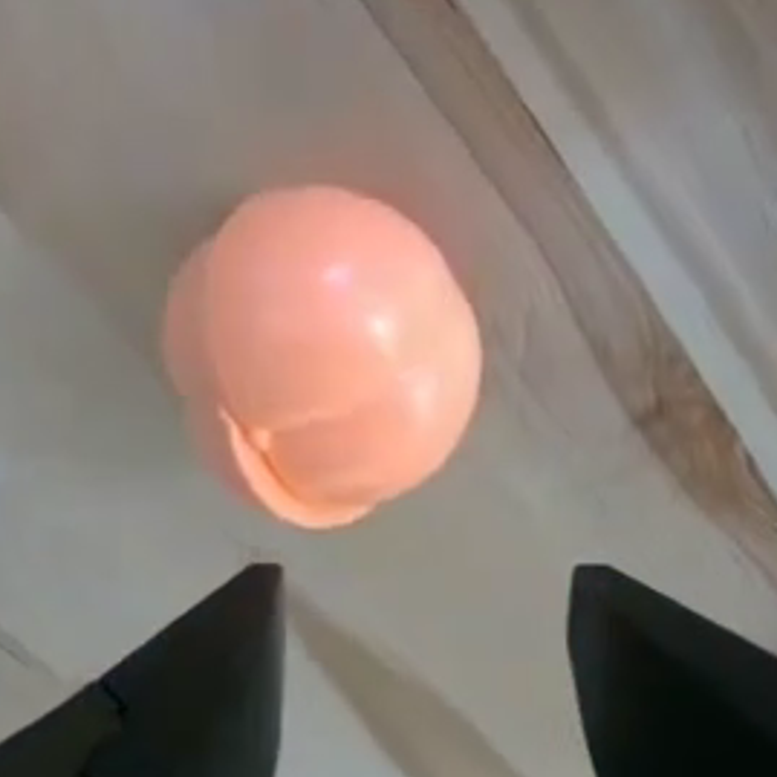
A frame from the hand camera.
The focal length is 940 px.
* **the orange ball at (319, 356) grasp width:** 4.8 cm
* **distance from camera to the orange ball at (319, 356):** 14.0 cm
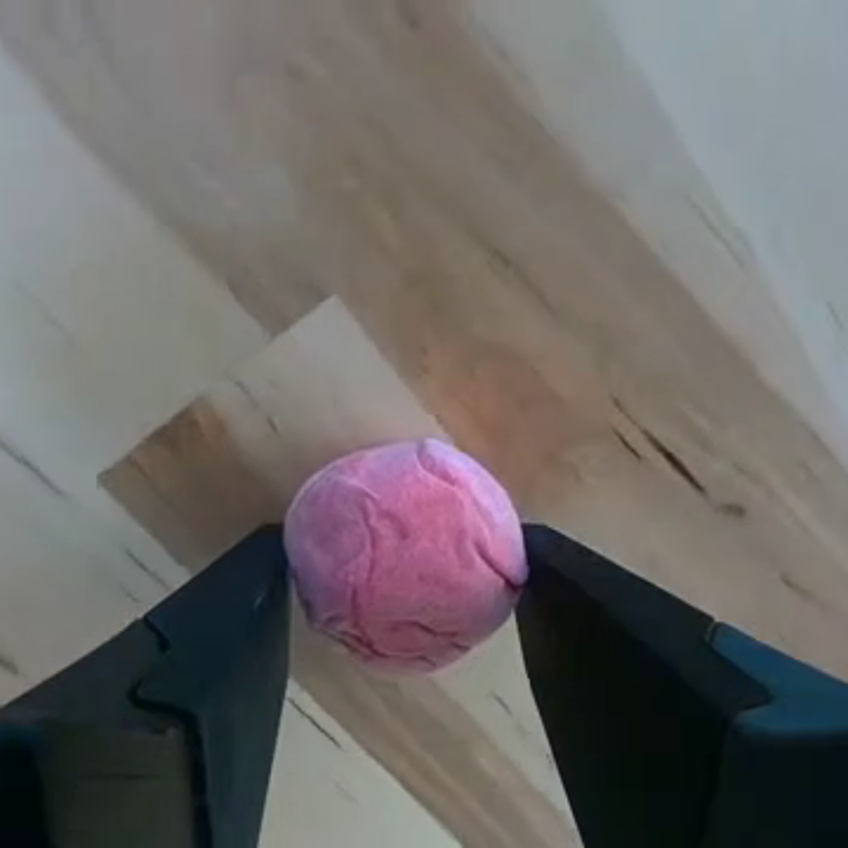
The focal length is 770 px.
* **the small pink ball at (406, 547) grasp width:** 3.0 cm
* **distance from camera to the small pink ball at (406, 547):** 9.4 cm
